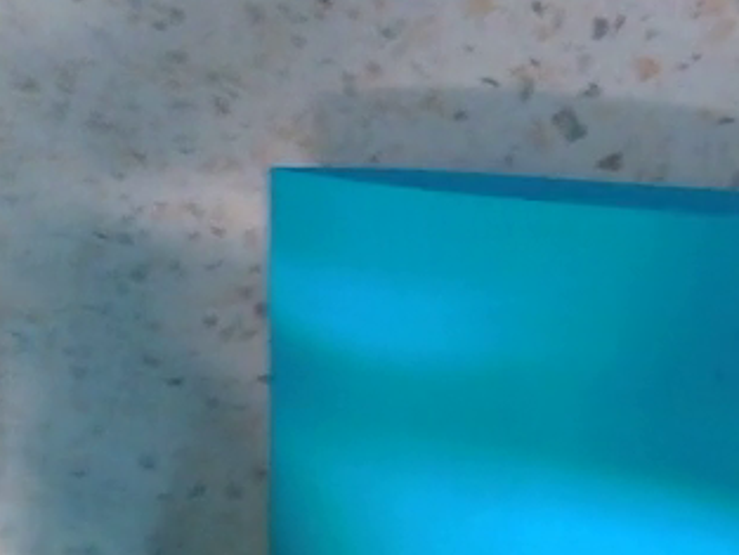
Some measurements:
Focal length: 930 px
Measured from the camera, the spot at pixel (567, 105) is five inches away.
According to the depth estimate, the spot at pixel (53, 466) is seven inches from the camera.
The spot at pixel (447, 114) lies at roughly five inches from the camera.
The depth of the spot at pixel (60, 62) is seven inches.
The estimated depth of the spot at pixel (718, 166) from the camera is five inches.
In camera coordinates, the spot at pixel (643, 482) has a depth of five inches.
